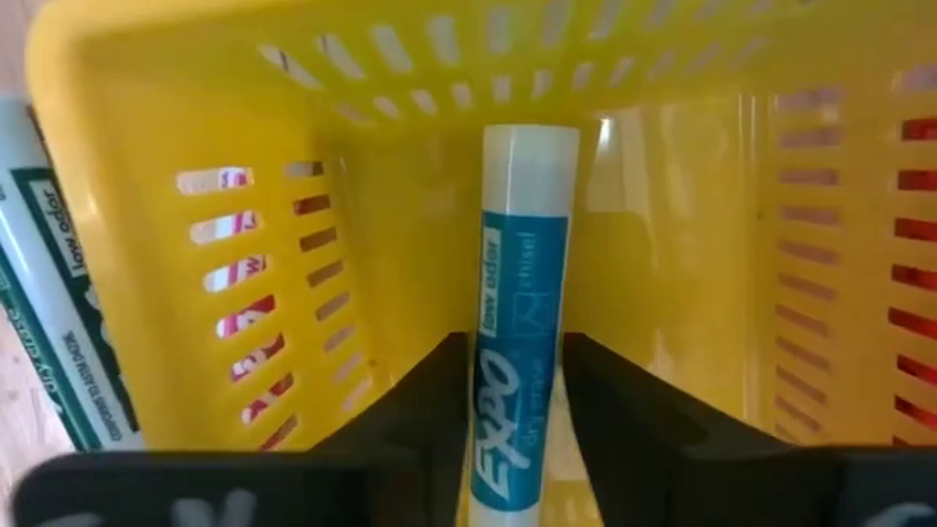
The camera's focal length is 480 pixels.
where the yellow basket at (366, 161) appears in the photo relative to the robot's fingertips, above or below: Above.
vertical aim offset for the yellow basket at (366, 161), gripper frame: Up by 4.1 centimeters.
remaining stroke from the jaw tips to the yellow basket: 0.9 centimeters.
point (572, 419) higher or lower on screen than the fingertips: Lower.
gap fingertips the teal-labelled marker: 2.4 centimeters.
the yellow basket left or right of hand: Left.
